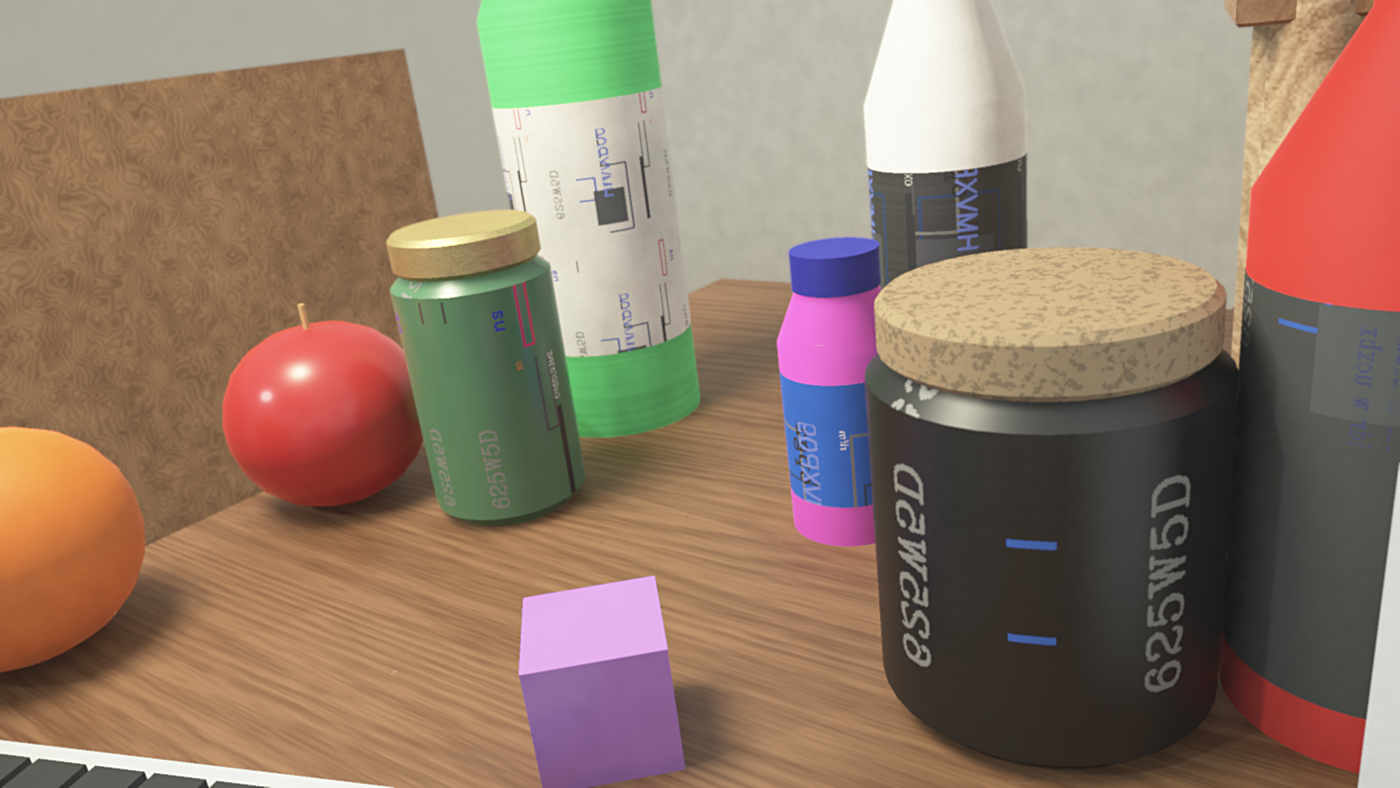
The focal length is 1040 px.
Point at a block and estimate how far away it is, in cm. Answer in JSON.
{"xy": [599, 685], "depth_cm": 25.3}
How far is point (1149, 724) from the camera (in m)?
0.239
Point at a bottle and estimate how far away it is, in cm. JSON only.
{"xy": [830, 387], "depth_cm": 34.1}
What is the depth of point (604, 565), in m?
0.368
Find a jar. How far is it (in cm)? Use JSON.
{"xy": [487, 365], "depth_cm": 37.9}
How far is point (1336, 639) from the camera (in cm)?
23.0
